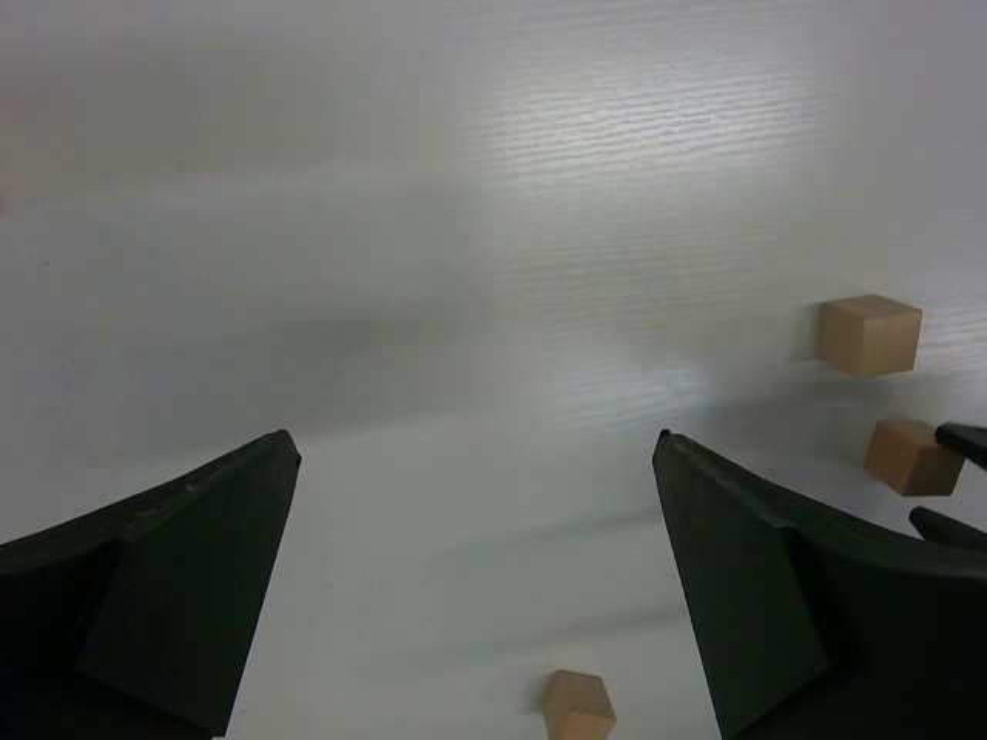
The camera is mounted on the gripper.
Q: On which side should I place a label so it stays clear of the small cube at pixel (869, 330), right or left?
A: left
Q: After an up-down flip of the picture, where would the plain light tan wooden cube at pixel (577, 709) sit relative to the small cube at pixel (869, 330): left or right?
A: left
